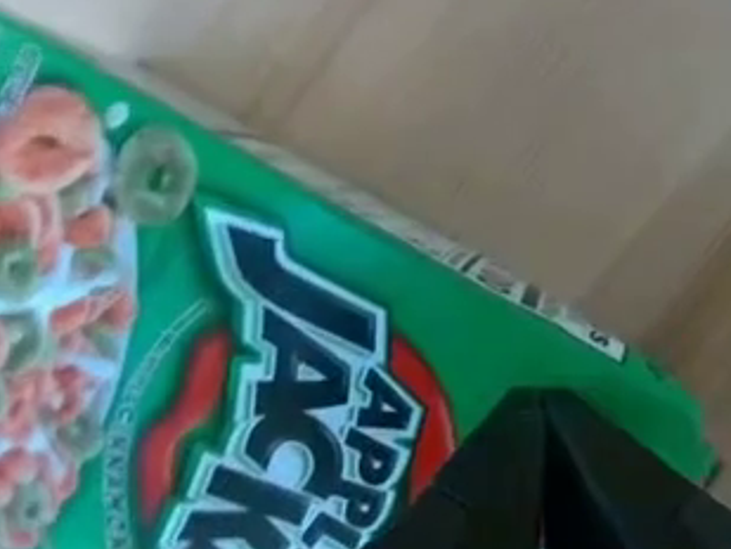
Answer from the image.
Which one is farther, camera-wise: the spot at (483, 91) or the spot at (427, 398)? spot at (483, 91)
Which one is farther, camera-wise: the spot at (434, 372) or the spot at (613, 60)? spot at (613, 60)
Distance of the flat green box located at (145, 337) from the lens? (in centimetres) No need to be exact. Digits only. 12
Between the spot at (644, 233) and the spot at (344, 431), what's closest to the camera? spot at (344, 431)
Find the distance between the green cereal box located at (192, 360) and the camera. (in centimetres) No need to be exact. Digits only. 12
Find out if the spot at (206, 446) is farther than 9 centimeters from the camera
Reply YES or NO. YES
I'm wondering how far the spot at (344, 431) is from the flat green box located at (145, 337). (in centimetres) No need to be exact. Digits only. 3
